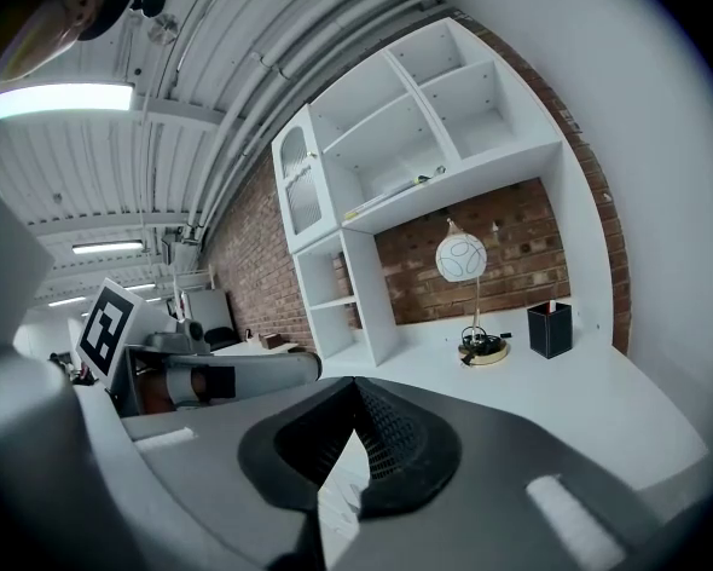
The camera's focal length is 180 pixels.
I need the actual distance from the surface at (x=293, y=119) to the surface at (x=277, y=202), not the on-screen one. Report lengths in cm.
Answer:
74.6 centimeters.
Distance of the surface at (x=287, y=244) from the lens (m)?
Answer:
1.303 meters.
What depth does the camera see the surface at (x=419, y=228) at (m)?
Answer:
0.746 meters.
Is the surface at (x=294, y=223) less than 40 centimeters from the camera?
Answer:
No.
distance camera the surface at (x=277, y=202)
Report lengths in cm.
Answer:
132.0 centimeters.
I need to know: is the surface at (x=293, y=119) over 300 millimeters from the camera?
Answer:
Yes.
